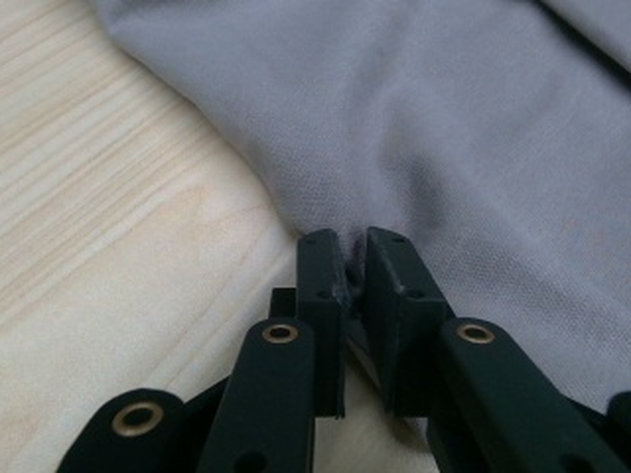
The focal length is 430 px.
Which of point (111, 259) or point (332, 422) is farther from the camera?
point (111, 259)

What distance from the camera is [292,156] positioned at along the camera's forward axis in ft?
0.360

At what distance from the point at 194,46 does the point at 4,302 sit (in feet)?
0.339

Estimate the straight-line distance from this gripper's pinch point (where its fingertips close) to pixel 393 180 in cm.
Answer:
2.6

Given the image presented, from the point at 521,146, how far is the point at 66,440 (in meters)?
0.144

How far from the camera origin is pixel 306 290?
0.078m

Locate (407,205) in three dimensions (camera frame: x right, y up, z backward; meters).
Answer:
(0.024, 0.008, -0.112)

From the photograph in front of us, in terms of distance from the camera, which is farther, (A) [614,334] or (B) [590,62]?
(B) [590,62]

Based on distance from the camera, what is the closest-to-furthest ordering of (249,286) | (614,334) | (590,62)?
(614,334), (249,286), (590,62)

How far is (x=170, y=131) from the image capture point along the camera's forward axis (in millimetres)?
144

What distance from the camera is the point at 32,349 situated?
0.111 metres

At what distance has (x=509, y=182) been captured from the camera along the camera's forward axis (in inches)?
4.56

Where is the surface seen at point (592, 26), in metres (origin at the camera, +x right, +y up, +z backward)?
(0.102, 0.077, -0.156)

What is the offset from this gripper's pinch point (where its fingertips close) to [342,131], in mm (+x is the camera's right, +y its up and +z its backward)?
(-2, 37, -7)

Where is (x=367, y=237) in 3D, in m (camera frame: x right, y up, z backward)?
(0.012, 0.000, -0.098)

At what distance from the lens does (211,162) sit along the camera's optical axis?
0.137m

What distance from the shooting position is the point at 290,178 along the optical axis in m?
0.109

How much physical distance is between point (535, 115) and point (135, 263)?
0.426 feet

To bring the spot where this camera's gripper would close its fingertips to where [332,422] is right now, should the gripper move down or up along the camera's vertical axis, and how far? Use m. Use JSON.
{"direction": "down", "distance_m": 0.037}

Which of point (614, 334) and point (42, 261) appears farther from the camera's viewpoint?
point (42, 261)

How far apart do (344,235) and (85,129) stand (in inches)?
4.00

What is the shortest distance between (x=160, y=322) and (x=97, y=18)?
0.134 meters

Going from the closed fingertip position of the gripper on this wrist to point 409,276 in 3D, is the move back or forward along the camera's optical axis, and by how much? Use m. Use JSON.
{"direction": "back", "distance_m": 0.033}

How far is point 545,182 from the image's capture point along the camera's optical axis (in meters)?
0.117

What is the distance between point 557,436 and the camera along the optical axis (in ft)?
0.162

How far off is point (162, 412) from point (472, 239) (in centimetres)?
7.5

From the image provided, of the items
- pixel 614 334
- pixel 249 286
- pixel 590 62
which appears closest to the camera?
pixel 614 334
